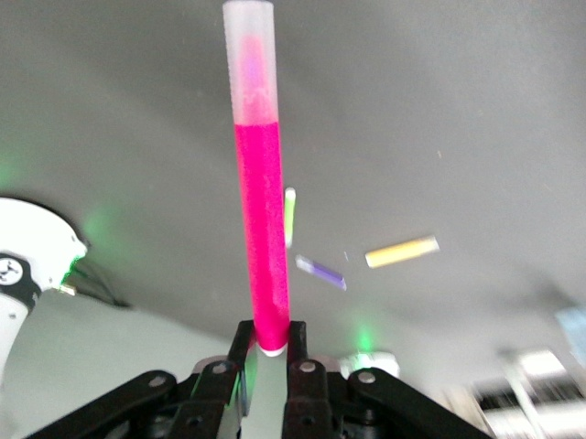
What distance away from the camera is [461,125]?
443 millimetres

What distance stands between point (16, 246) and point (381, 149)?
54.6 cm

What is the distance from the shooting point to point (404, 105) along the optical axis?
42.0cm

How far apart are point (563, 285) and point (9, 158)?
3.450 feet

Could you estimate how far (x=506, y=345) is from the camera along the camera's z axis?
1073 millimetres

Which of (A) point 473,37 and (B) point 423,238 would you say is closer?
(A) point 473,37

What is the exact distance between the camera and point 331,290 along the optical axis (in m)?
0.788

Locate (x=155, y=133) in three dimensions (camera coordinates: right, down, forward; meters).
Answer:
(-0.180, -0.116, 0.453)

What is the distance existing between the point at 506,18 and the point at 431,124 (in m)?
0.130

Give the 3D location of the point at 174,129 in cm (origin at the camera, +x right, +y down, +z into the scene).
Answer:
(-15.4, -12.0, 44.9)

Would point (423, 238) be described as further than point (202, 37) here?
Yes

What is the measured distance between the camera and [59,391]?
70.0 centimetres

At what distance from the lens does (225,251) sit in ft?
2.185

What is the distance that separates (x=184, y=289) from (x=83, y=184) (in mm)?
343

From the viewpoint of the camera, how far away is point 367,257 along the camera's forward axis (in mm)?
678

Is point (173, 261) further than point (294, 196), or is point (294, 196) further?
point (173, 261)

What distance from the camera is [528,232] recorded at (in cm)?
61.9

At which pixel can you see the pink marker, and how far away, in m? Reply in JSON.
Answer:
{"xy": [258, 220], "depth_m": 0.122}
